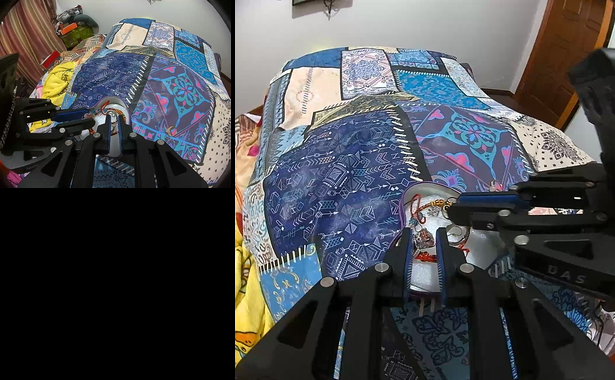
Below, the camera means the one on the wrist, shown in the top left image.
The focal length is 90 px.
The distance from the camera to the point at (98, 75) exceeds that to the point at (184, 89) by 74 mm.
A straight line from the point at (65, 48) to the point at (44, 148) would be 1848 mm long.
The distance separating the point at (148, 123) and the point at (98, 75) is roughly 159 mm.
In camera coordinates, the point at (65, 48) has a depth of 1382 mm.
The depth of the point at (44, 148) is 60 mm.
